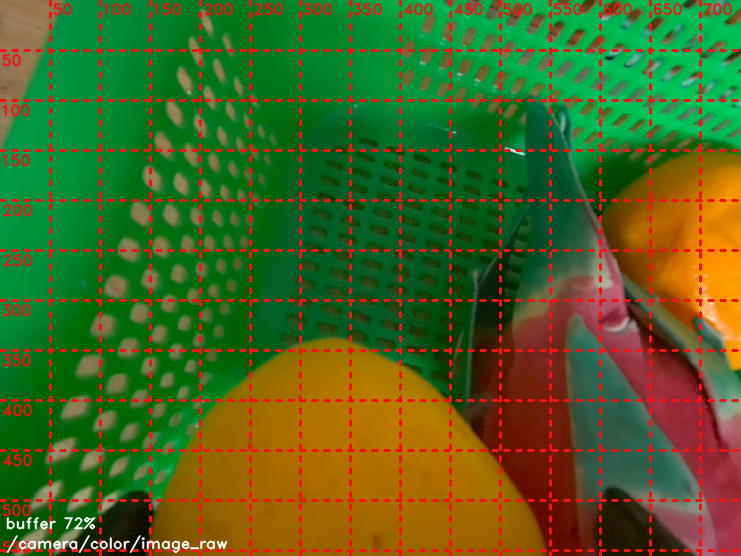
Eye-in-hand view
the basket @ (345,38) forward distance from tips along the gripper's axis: 102 mm
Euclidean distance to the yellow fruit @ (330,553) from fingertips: 24 mm
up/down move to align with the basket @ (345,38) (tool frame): 80 mm up
